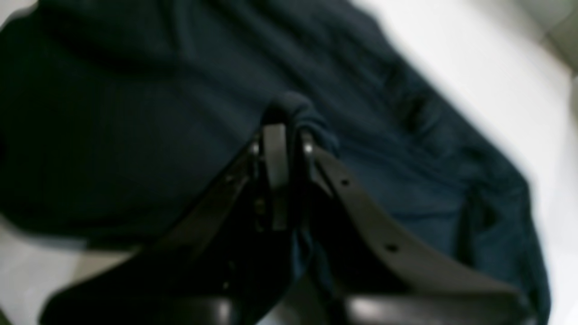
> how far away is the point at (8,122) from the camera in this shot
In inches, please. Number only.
7.8
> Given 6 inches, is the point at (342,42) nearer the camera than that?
no
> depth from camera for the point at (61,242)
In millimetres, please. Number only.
185
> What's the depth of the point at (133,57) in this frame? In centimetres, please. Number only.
23.7
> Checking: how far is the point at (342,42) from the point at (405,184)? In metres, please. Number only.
0.187
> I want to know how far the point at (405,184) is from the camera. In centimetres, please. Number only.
26.7
